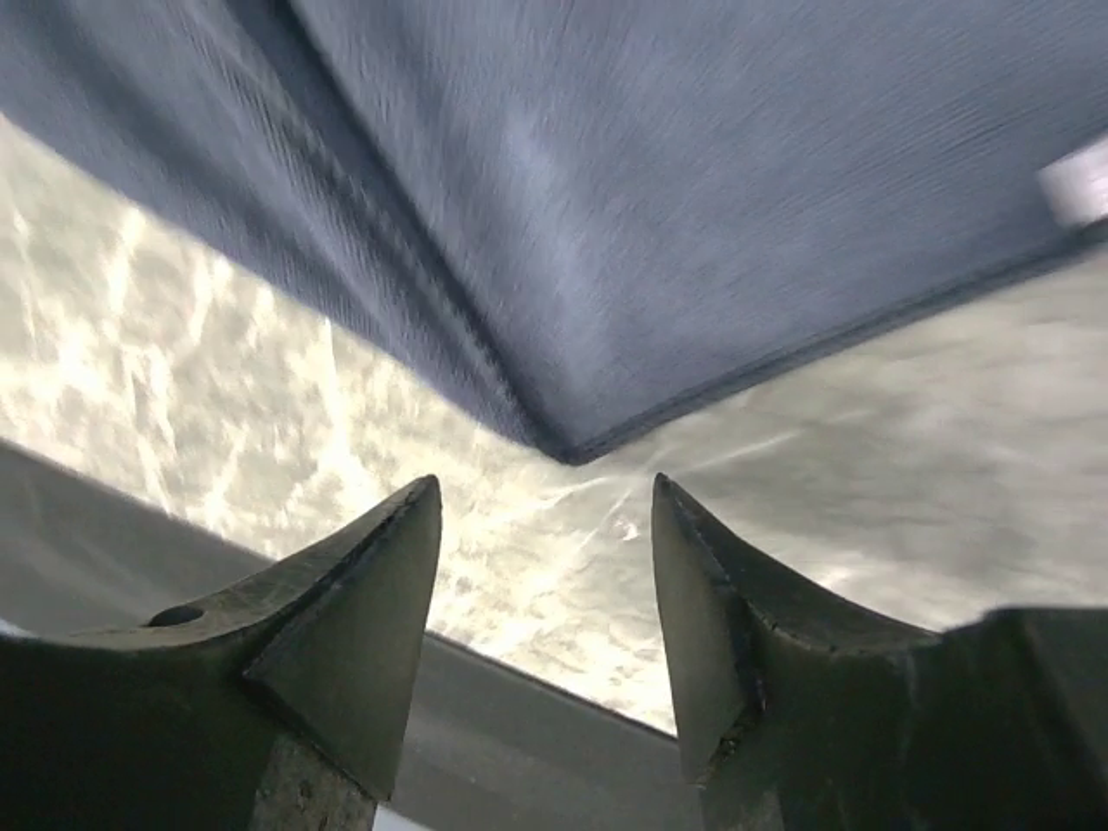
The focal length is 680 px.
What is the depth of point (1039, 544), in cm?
14.8
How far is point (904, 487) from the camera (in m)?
0.152
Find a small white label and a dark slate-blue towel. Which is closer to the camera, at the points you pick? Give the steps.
Small white label: pixel (1075, 182), depth ~ 11.6 cm
Dark slate-blue towel: pixel (601, 215), depth ~ 14.7 cm
Compare the depths: 11.6 < 14.7
Answer: small white label
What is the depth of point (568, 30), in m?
0.132
